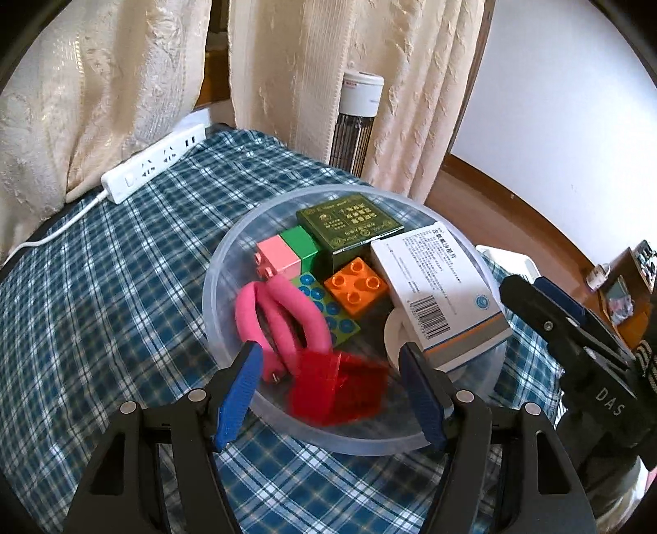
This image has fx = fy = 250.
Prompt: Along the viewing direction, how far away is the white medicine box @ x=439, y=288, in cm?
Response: 15.0 cm

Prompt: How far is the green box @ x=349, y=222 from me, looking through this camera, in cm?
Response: 19.3 cm

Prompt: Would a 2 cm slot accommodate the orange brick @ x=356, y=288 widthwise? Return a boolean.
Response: False

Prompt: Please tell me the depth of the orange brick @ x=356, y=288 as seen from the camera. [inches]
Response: 6.5 in

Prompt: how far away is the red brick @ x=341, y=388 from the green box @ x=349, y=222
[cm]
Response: 12.5 cm

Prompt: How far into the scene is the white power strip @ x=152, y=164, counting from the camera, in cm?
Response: 26.5 cm

